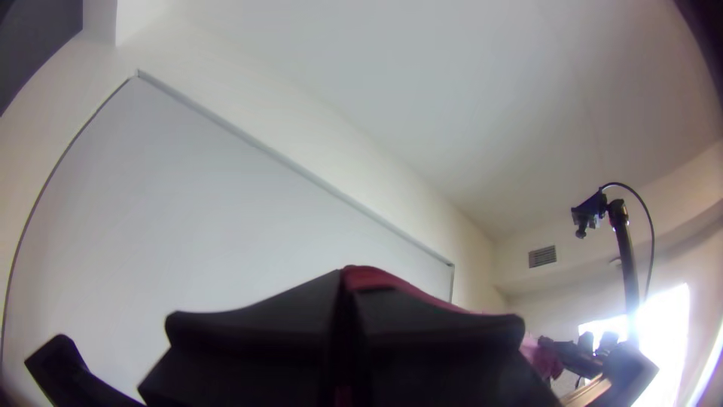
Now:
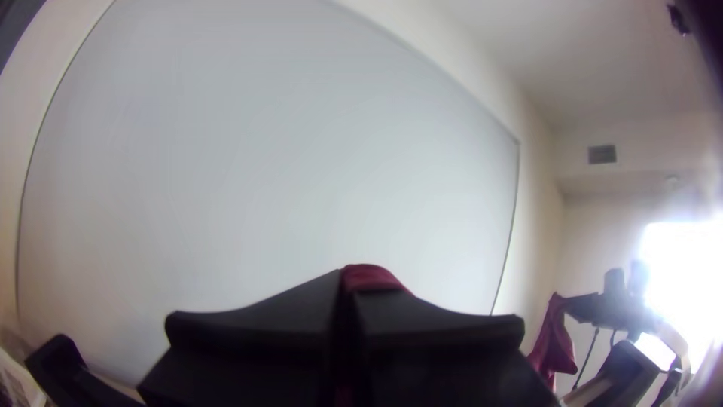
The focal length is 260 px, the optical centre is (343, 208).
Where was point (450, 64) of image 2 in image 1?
[385, 206]
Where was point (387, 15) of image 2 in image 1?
[328, 165]
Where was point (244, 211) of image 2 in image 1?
hidden
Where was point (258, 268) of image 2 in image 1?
hidden
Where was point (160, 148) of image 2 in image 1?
[132, 289]
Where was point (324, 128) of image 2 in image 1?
[264, 284]
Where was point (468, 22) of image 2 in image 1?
[407, 158]
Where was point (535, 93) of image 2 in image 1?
[473, 212]
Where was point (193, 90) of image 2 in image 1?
[158, 243]
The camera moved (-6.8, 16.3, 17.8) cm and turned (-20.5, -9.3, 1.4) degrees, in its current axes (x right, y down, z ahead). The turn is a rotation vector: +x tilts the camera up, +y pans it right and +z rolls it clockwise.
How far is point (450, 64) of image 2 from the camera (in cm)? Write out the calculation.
Same point in image 1: (385, 206)
Lens distortion: too large to triangulate
Depth by eye ≈ 87.3 cm
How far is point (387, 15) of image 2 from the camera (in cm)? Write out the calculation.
Same point in image 1: (328, 165)
Lens distortion: too large to triangulate
Depth by eye ≈ 74.2 cm
